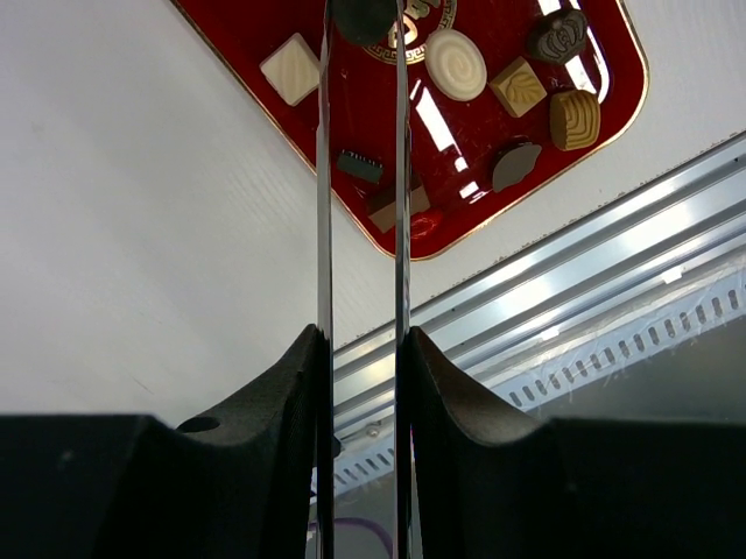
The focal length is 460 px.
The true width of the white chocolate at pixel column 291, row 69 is 25 millimeters.
